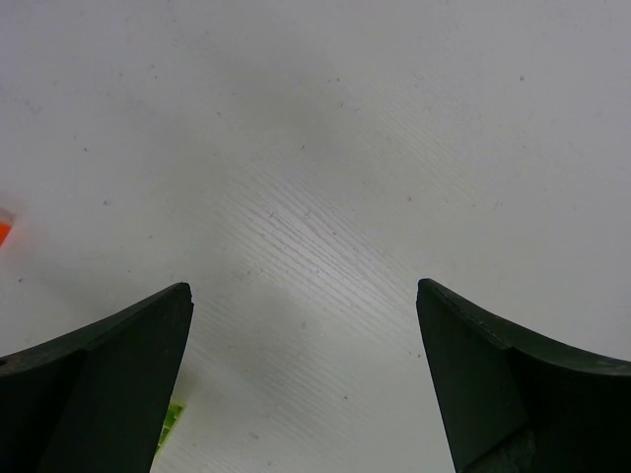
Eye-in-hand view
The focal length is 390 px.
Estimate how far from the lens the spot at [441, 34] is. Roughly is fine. About 31 cm.
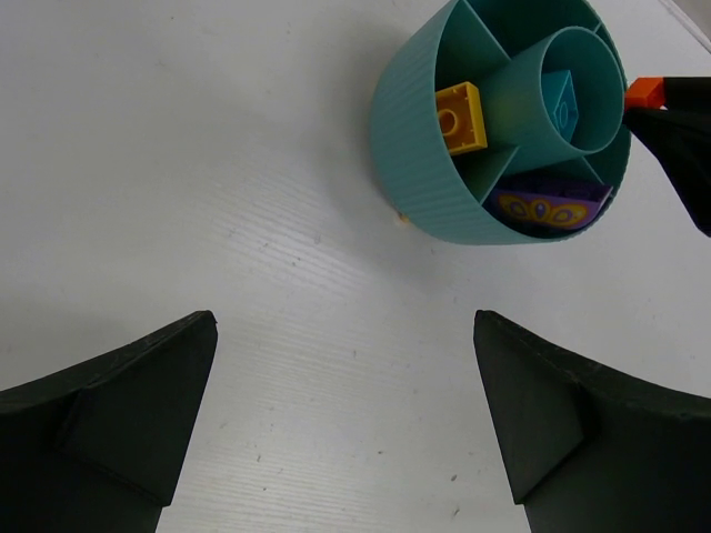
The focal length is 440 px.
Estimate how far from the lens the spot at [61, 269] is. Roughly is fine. About 22 cm.
